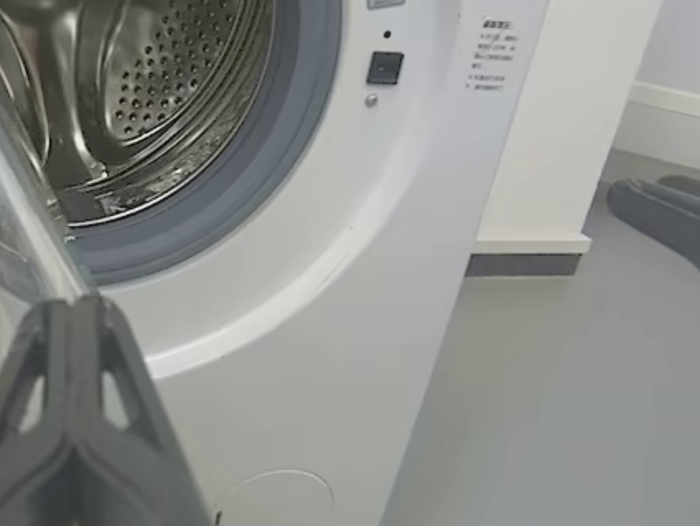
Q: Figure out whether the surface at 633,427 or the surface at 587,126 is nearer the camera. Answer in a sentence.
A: The surface at 633,427 is nearer the lens.
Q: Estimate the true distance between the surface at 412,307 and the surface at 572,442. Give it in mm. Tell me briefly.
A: About 520 millimeters.
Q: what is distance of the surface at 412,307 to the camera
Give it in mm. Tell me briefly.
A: Close to 670 millimeters.
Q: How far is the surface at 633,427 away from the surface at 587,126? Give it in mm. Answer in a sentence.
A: That's roughly 516 millimeters.
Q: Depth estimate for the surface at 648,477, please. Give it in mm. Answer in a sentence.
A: It's about 1081 millimeters away.
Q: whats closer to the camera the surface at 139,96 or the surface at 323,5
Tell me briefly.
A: The surface at 323,5, by the look of it.
